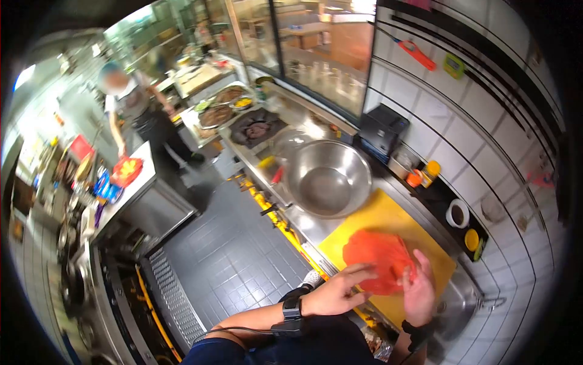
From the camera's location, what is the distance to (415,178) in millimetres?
585

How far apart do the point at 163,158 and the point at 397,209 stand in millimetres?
2093

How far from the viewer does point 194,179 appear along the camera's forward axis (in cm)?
208.3

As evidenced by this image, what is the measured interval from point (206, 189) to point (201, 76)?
4.234 ft

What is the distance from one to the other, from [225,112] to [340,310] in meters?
1.371

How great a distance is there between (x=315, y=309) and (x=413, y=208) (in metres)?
0.689

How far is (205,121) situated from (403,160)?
4.206 feet

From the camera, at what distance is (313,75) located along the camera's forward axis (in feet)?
3.281

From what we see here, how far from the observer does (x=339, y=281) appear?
0.984 ft

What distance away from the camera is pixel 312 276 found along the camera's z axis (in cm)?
124.8

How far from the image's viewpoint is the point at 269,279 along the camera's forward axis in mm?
1314

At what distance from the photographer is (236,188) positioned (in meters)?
1.641

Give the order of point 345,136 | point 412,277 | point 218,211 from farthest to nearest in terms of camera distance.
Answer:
point 218,211
point 345,136
point 412,277

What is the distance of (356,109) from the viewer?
87.9 cm

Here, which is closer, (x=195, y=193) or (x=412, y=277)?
(x=412, y=277)

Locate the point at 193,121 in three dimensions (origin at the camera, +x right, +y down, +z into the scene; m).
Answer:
(-0.804, -0.500, 1.415)

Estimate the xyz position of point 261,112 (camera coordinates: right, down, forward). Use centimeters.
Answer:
(-16.8, -44.8, 119.2)

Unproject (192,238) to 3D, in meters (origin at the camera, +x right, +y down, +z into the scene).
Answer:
(-0.864, 0.546, 1.500)

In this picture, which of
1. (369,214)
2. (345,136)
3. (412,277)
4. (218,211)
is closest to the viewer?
(412,277)

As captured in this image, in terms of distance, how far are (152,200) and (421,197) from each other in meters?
1.617

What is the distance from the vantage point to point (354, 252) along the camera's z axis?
567 mm

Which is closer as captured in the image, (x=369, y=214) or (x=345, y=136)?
(x=369, y=214)
